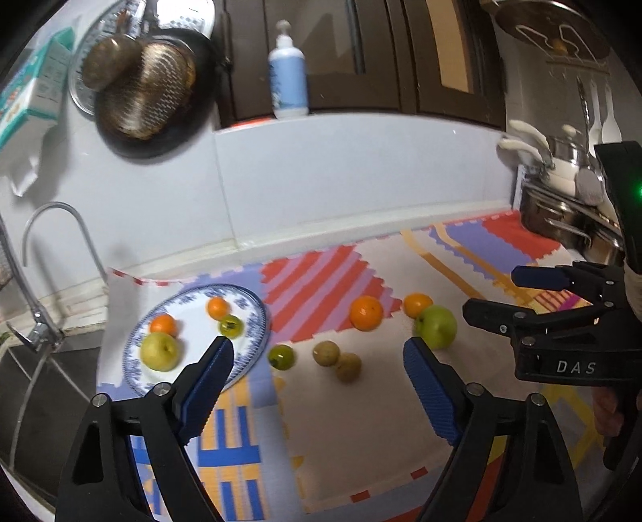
The z-distance from the camera to the green apple at [435, 325] is 8.9 in.
The distance from the camera to the blue-and-white plate is 12.2 in.
The small orange at [366, 310] is roughly 1.6 in across.
The z-distance from the camera to the small orange at [366, 310] is 10.8 in.
